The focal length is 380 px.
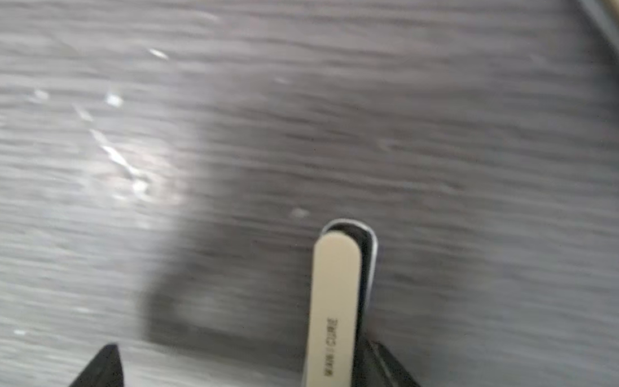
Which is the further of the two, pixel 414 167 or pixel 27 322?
pixel 27 322

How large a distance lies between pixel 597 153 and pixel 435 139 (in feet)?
0.096

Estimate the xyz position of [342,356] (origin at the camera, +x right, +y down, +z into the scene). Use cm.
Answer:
(0.6, 3.4, 9.4)

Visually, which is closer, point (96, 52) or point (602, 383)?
point (96, 52)

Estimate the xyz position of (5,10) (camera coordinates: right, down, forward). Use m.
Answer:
(-0.068, -0.038, 0.072)

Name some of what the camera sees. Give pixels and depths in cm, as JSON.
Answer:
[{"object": "small clipper", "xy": [336, 319], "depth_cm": 9.1}]

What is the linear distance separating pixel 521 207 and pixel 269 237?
0.175 ft

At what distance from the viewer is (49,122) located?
82 millimetres

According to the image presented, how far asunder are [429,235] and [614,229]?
0.114 feet

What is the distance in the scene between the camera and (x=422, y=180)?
0.084 m

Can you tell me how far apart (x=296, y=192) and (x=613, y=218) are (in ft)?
0.206

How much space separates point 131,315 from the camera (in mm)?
103

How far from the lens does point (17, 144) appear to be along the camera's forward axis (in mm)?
84

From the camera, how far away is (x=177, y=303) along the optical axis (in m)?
0.100

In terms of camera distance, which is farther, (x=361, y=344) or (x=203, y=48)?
(x=361, y=344)

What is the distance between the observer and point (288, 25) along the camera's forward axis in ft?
0.238

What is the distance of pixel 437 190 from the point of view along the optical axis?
8.5cm

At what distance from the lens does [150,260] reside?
95 millimetres
